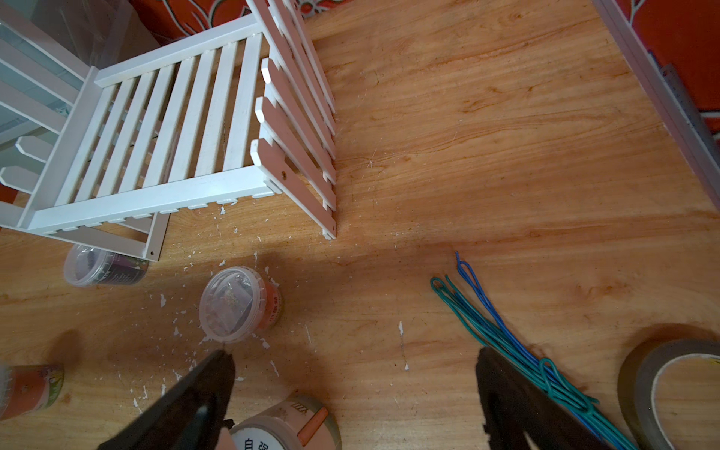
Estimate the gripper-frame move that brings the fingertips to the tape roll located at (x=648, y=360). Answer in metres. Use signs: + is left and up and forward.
-0.228, -0.090, 0.068

